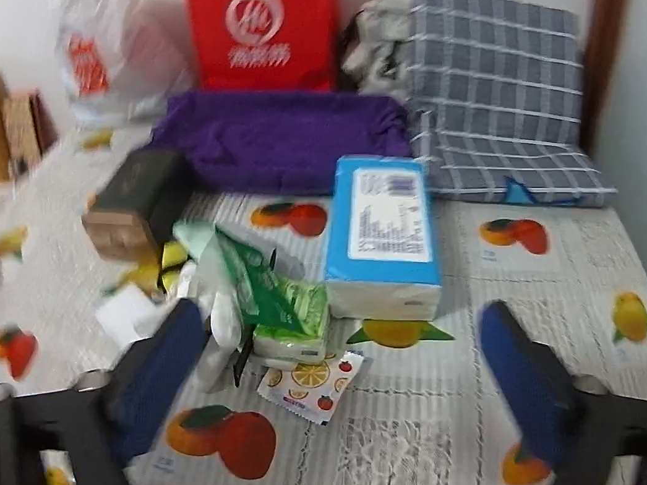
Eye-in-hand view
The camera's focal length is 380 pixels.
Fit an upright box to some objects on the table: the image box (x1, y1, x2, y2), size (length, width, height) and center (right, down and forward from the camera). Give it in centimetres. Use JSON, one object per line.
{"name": "blue white box", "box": [325, 157, 441, 320], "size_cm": [14.8, 8.6, 6.0], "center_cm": [5.1, -0.4, 34.4]}

